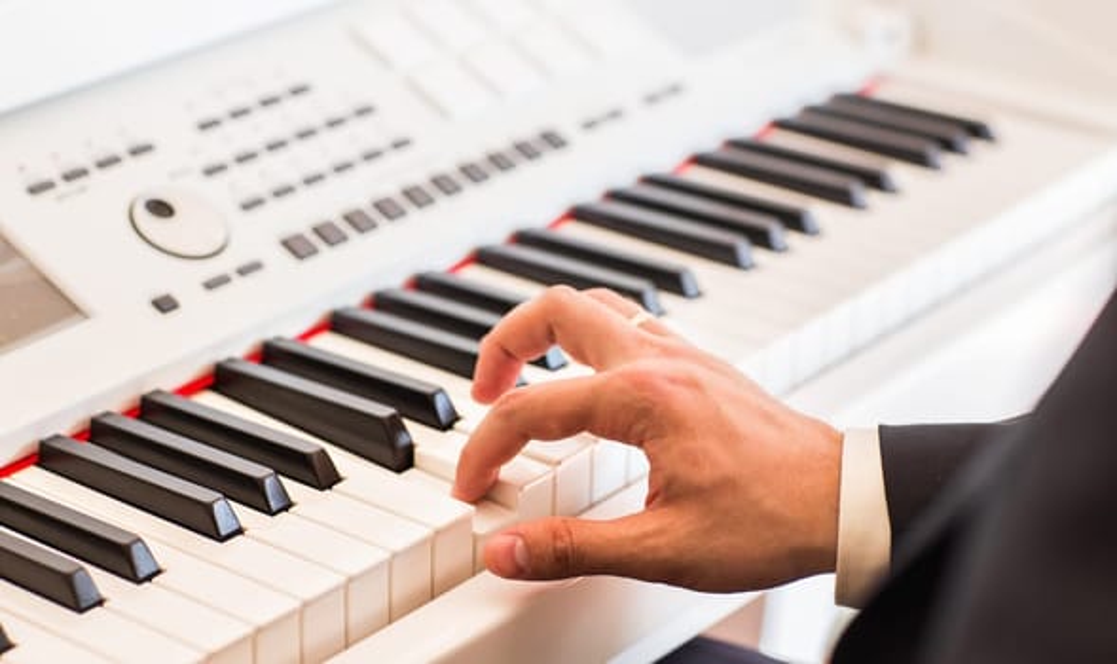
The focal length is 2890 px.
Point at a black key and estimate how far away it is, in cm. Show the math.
Pixel: (141, 486)
Endpoints: (38, 446), (239, 526)
Apparent size = sqrt((239 - 38)**2 + (526 - 446)**2) = 216 px
True size ~ 8.2 cm
Distance = focal length * true size / apparent size = 2890 * 8.2 / 216 = 109.7 cm
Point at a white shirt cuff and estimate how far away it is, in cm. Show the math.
Pixel: (861, 518)
Endpoints: (860, 606), (863, 429)
Apparent size = sqrt((863 - 860)**2 + (606 - 429)**2) = 177 px
True size ~ 6.8 cm
Distance = focal length * true size / apparent size = 2890 * 6.8 / 177 = 111.0 cm
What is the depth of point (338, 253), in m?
1.28
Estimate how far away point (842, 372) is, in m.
1.32
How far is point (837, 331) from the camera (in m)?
1.32
